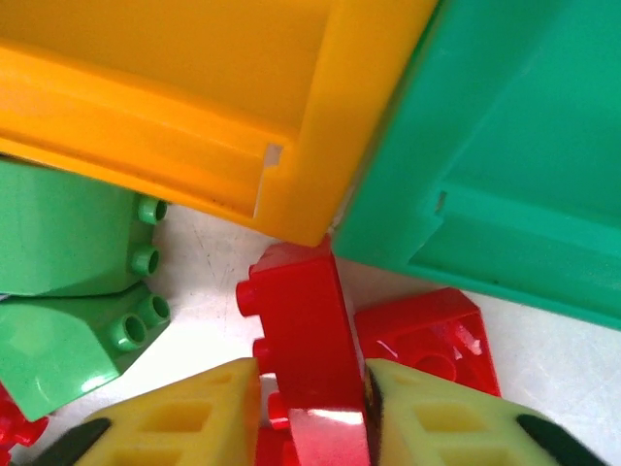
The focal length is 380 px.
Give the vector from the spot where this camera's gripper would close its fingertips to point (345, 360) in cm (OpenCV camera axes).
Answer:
(0.7, -0.7, -0.8)

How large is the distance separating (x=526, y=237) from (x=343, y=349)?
43mm

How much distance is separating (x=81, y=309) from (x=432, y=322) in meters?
0.09

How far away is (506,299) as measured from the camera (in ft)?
0.27

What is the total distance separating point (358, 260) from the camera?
0.08 meters

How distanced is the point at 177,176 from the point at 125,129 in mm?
13

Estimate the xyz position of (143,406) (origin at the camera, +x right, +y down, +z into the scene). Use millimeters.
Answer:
(-29, 31, 67)

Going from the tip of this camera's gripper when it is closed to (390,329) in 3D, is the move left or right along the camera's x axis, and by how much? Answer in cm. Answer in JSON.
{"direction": "right", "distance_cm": 2.1}

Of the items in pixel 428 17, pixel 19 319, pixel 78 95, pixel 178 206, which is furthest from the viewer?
pixel 178 206

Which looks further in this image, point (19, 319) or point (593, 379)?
point (593, 379)

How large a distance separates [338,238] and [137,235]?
0.202 ft

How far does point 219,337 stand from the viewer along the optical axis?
0.12 metres

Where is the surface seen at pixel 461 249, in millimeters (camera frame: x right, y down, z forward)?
(30, 3, 74)

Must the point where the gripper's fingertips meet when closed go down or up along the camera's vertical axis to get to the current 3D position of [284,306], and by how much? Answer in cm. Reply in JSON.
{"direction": "up", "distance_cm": 1.9}

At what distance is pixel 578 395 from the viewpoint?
12.3cm

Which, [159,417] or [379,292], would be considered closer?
[159,417]

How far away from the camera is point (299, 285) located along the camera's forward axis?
85mm

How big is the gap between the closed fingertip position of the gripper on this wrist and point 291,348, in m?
0.01

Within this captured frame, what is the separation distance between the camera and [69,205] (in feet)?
0.30

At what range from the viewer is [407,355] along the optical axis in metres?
0.10

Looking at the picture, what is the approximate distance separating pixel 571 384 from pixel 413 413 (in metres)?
0.09

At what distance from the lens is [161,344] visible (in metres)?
0.12

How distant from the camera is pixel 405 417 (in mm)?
63

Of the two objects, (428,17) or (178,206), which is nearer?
(428,17)

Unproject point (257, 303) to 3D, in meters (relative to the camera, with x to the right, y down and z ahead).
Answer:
(-0.011, 0.016, 0.088)

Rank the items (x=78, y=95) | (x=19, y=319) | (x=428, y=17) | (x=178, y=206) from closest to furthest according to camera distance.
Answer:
(x=428, y=17) → (x=78, y=95) → (x=19, y=319) → (x=178, y=206)

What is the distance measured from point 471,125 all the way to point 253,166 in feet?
0.12
